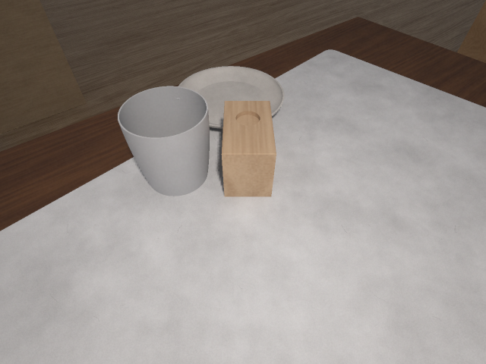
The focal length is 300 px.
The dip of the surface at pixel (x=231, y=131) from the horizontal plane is 0°.
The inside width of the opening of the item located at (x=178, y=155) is 0.080 m.
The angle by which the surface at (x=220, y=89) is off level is 0°.
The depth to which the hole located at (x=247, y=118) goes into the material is 0.005 m.
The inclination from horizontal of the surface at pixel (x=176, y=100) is 88°.
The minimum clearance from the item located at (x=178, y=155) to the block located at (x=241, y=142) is 0.013 m.
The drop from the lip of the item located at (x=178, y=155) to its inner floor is 0.084 m.
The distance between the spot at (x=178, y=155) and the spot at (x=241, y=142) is 0.061 m.
